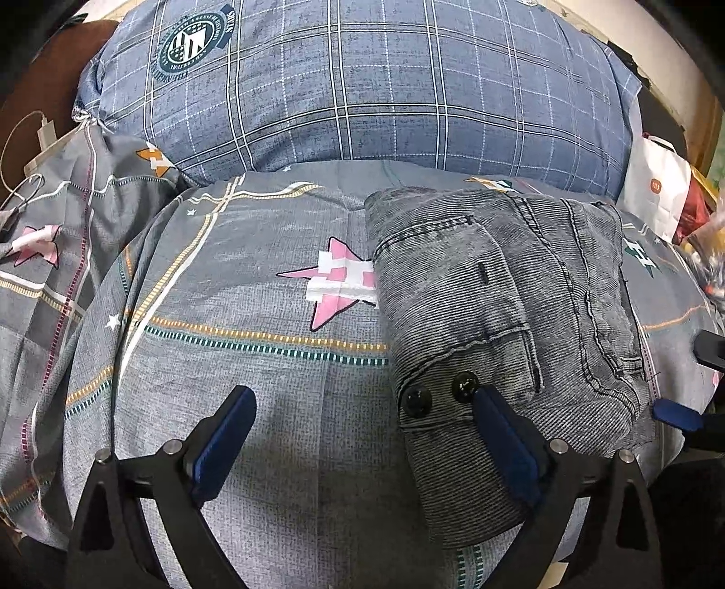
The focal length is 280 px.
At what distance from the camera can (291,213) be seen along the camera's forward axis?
268mm

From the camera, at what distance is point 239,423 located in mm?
99

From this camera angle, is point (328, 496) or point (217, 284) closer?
point (328, 496)

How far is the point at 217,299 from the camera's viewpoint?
0.638ft

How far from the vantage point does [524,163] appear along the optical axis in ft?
1.382

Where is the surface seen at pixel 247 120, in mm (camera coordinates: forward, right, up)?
(328, -171, 289)

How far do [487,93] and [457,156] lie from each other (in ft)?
0.469

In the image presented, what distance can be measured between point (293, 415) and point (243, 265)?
0.447 feet

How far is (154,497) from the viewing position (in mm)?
44

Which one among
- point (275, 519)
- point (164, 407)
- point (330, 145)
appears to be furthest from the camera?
point (330, 145)

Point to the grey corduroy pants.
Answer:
(503,308)

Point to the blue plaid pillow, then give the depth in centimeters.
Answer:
[363,91], 33.1 centimeters

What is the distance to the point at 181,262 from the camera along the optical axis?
22.2 cm

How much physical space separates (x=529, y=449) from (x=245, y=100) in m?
0.491

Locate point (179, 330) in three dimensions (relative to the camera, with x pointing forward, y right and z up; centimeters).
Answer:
(17.4, -13.3, -1.4)

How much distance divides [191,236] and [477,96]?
0.485 m

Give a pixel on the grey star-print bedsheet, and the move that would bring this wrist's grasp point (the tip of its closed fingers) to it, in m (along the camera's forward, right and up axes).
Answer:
(302, 423), offset (0.010, -0.031, -0.026)

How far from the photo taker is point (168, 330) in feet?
0.568

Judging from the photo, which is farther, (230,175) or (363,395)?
(230,175)

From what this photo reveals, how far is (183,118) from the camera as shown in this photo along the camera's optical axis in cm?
29.8
